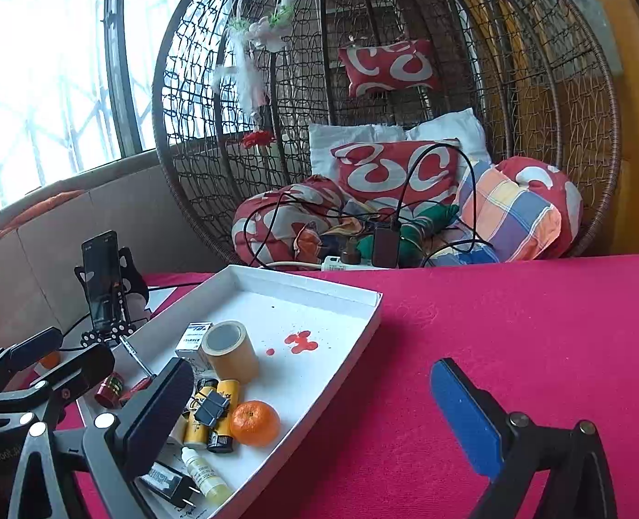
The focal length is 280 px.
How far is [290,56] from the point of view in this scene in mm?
745

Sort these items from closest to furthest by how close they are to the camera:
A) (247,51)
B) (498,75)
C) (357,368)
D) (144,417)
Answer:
(144,417), (357,368), (247,51), (498,75)

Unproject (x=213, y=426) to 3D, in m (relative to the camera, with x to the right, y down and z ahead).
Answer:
(-0.091, 0.142, 0.200)

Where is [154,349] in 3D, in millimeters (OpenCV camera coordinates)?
(-218, 116, 316)

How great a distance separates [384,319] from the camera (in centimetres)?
31.9

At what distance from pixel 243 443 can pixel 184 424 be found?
6.5 cm

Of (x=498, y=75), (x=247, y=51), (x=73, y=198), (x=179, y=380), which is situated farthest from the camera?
(x=498, y=75)

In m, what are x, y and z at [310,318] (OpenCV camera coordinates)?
(-0.010, 0.072, 0.342)

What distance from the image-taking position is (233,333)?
0.272m

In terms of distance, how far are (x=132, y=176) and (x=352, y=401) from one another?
0.684m

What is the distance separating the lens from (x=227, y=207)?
0.627 m

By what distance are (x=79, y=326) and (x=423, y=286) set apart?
0.613m

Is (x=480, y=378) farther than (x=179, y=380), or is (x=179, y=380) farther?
(x=480, y=378)

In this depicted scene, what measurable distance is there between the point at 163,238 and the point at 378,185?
1.949ft

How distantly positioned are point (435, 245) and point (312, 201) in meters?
0.278

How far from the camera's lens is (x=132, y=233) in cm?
56.9

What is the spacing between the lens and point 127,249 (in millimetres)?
361

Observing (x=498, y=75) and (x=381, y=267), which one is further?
(x=498, y=75)

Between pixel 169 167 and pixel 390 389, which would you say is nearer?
pixel 390 389

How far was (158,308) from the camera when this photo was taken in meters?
0.421

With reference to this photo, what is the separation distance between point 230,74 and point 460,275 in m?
0.682

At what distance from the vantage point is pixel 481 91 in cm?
67.6

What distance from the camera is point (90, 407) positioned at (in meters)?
0.217
